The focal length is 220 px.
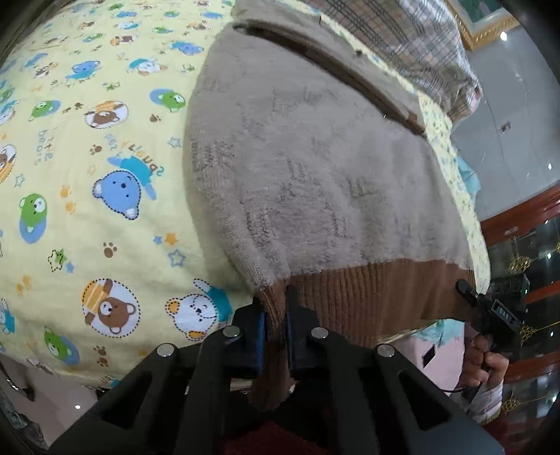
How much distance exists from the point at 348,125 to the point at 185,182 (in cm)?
17.9

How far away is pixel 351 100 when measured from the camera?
234 millimetres

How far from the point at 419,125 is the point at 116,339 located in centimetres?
55.3

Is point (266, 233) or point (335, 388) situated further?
point (266, 233)

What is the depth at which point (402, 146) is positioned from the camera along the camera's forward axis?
26.8 cm

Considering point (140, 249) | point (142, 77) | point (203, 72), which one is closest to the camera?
point (140, 249)

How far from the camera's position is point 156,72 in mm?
116

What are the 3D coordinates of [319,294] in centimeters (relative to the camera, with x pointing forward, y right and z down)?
(11.6, 2.5, 3.3)

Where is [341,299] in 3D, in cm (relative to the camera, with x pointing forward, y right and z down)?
(12.1, 3.9, 3.8)

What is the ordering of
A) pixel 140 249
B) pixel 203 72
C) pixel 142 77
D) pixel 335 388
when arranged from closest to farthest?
pixel 335 388 < pixel 140 249 < pixel 142 77 < pixel 203 72

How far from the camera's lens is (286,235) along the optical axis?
11.7 cm

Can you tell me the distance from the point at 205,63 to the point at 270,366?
234 mm

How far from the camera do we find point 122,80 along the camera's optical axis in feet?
0.327

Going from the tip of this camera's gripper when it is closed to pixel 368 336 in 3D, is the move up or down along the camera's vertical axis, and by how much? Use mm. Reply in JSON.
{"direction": "down", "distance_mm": 33}

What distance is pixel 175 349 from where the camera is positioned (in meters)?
0.064

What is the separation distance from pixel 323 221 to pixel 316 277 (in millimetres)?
36

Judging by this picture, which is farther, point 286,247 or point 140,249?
point 286,247

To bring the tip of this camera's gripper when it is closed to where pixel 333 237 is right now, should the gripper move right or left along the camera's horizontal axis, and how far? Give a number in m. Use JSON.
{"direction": "right", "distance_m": 0.036}

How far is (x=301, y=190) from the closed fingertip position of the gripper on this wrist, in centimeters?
6.4

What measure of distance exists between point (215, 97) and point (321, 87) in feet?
0.470

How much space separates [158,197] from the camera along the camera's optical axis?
96 millimetres

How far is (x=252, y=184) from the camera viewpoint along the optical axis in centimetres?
11.8

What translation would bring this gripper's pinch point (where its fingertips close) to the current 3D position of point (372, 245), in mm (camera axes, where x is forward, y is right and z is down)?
(13, 69, -27)

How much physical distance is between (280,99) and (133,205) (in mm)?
142

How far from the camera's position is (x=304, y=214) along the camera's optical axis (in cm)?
12.7

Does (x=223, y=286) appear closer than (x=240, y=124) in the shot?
Yes

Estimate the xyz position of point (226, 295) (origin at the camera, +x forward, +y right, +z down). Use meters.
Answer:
(0.104, -0.025, 0.031)
